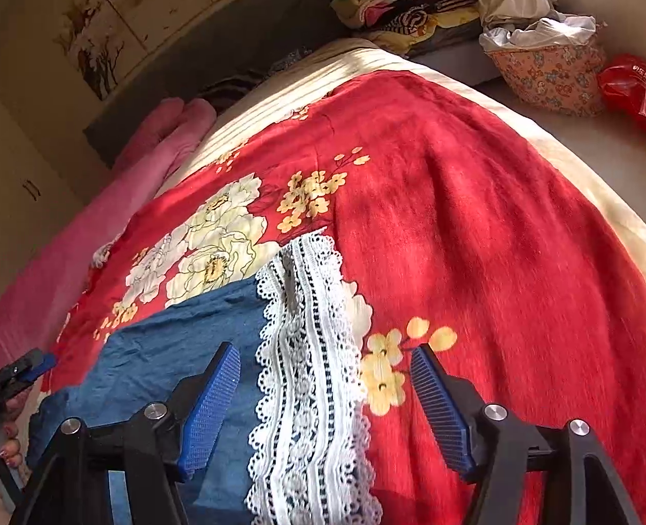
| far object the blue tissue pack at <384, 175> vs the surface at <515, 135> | not visible |
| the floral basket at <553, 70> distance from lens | 77.2 centimeters |
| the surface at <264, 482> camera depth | 13.0 centimeters |
